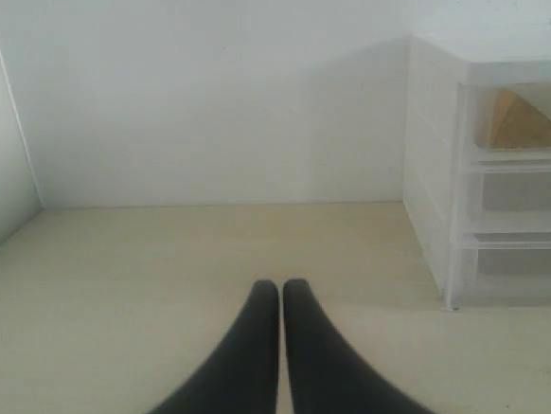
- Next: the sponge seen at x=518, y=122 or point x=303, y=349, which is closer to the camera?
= point x=303, y=349
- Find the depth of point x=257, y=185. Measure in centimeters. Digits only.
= 70.3
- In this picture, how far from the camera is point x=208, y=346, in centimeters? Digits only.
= 43.8
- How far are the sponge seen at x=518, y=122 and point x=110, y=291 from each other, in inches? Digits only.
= 17.6
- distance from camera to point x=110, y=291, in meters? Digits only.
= 0.533
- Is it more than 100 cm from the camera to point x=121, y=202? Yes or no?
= No
